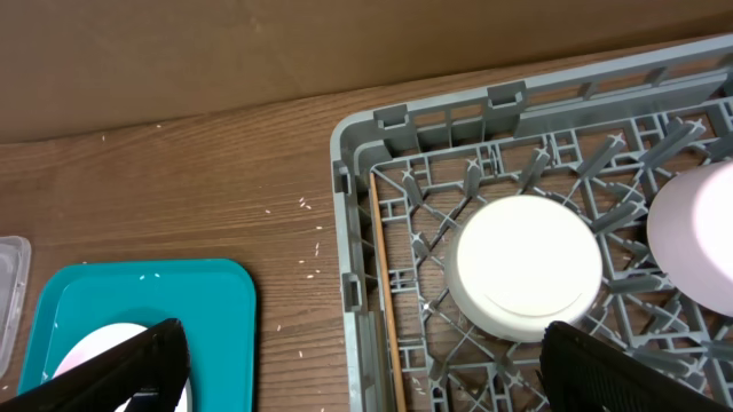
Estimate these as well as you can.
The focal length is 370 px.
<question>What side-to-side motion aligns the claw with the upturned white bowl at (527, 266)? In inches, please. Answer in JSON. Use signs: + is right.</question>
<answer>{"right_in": 4.6}</answer>
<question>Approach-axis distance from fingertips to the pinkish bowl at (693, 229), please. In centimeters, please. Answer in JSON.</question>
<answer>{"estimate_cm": 14.9}</answer>
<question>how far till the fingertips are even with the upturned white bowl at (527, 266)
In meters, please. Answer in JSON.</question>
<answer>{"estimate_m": 0.150}</answer>
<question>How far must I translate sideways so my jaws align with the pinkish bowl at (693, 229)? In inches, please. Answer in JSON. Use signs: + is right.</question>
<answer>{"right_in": 8.7}</answer>
